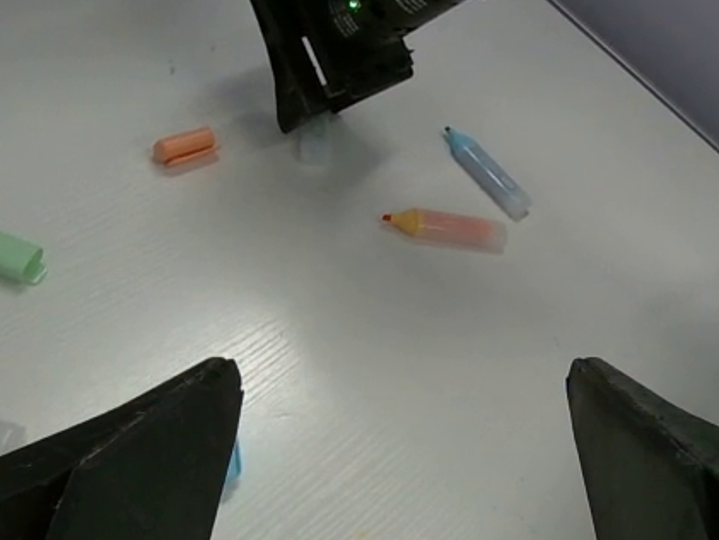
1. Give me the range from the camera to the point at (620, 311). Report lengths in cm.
53.8 cm
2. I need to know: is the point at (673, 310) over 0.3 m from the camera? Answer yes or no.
yes
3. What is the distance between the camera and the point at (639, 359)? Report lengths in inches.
20.3 in
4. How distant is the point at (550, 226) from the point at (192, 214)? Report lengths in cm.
29.6 cm
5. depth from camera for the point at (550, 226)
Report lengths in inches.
22.5 in
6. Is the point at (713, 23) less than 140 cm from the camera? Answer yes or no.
yes
